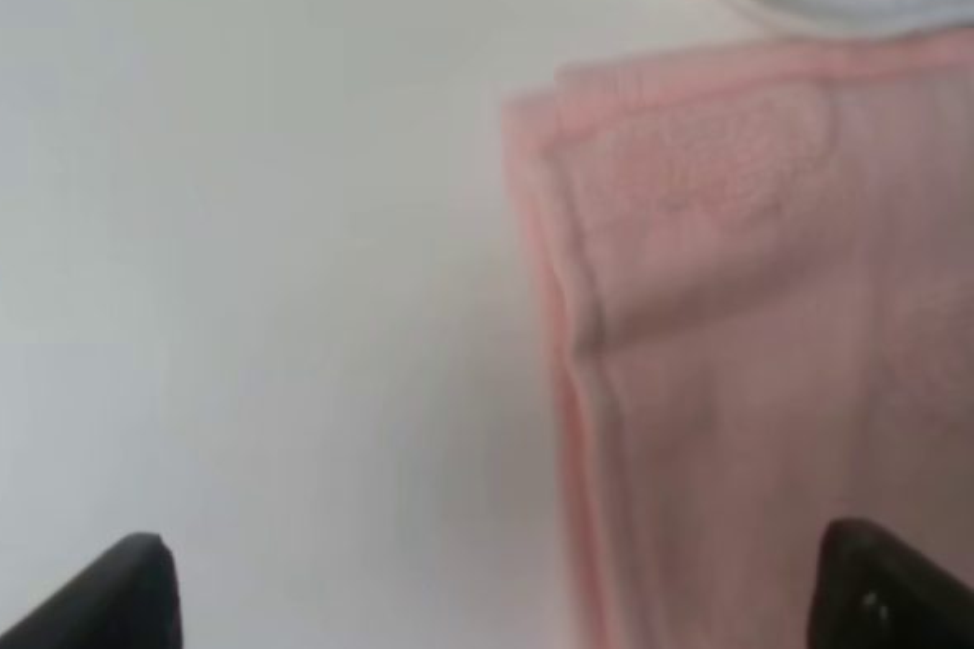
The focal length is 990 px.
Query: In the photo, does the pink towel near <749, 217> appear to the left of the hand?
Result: No
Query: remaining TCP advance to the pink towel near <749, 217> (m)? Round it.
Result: Approximately 0.06 metres
